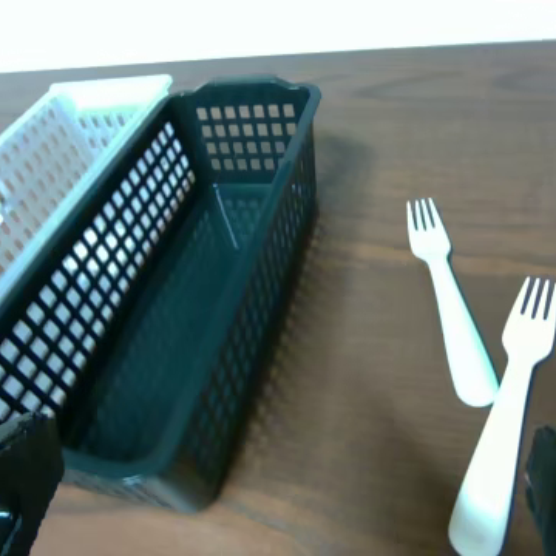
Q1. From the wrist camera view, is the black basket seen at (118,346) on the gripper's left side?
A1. yes

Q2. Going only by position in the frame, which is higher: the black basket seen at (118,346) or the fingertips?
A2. the black basket seen at (118,346)

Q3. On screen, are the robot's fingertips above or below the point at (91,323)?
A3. below

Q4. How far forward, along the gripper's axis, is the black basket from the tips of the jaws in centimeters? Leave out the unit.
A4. 21.1

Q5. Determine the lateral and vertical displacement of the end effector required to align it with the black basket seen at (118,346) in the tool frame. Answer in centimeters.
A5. 11.6 to the left / 11.1 down

